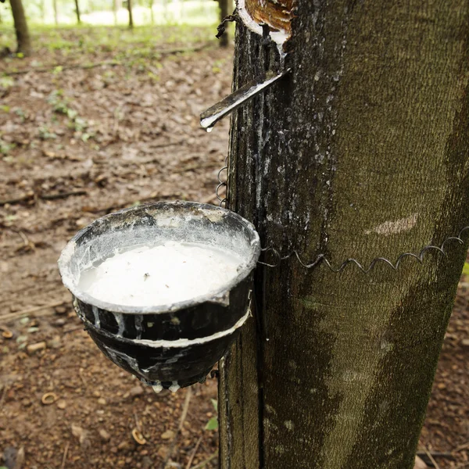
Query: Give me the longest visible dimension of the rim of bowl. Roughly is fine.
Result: 14 centimetres
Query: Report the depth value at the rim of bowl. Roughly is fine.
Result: 48 centimetres
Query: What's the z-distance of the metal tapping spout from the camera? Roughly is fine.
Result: 52 centimetres
